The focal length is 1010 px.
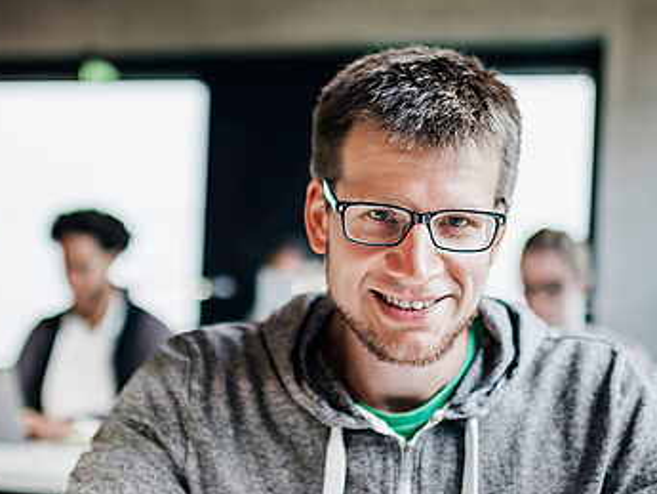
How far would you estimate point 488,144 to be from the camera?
1.35 meters

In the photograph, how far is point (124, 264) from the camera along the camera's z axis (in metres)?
6.38

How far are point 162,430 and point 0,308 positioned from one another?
560 centimetres

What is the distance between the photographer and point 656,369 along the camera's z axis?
15.9 ft

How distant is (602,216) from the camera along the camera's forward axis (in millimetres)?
5589

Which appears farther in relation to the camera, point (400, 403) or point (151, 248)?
point (151, 248)

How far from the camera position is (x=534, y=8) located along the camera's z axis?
5713 mm

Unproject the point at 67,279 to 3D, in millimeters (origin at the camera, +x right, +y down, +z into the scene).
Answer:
(-947, 118, 3636)

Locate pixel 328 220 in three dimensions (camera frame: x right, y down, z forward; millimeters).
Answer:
(0, -37, 1422)

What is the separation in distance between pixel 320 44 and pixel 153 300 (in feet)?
6.22

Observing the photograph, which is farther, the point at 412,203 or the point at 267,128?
the point at 267,128

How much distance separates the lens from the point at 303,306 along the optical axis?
1549 millimetres

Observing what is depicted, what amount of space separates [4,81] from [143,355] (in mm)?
3904

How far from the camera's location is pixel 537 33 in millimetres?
5715

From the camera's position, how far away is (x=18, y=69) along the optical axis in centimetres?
667

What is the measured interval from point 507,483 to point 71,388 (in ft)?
8.25

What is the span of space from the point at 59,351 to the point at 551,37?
342 centimetres

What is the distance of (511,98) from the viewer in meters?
1.40

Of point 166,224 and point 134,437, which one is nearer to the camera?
point 134,437

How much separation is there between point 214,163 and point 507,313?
4926 mm

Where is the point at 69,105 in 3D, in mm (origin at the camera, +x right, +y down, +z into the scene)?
(-1715, -934, 6633)
